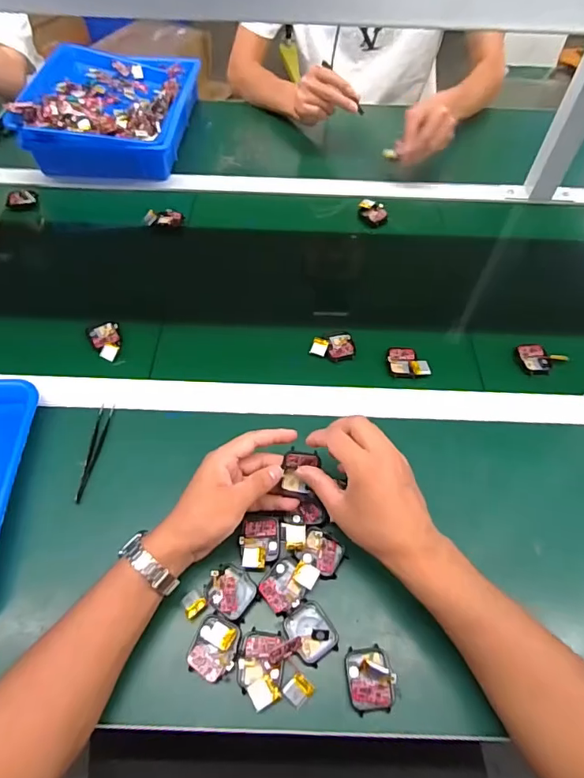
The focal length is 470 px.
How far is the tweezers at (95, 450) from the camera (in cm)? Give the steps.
Edges: (107, 408), (76, 504)
Physical size across the view ≈ 11.1 cm
Size in the image = √((107 - 76)² + (504 - 408)²) = 101 px
Distance = focal length · physical size / size in the image = 470 · 11.1 / 101 = 51.7 cm
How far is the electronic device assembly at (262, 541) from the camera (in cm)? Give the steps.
Edges: (259, 513), (259, 570)
Physical size across the view ≈ 5.6 cm
Size in the image = 570 - 513 = 57 px
Distance = focal length · physical size / size in the image = 470 · 5.6 / 57 = 46.2 cm
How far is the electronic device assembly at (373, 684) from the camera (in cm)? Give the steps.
Edges: (370, 647), (370, 712)
Physical size across the view ≈ 5.5 cm
Size in the image = 712 - 647 = 65 px
Distance = focal length · physical size / size in the image = 470 · 5.5 / 65 = 39.8 cm
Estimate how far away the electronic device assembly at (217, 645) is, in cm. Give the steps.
Edges: (229, 621), (203, 679)
Physical size across the view ≈ 5.5 cm
Size in the image = √((229 - 203)² + (679 - 621)²) = 64 px
Distance = focal length · physical size / size in the image = 470 · 5.5 / 64 = 40.4 cm
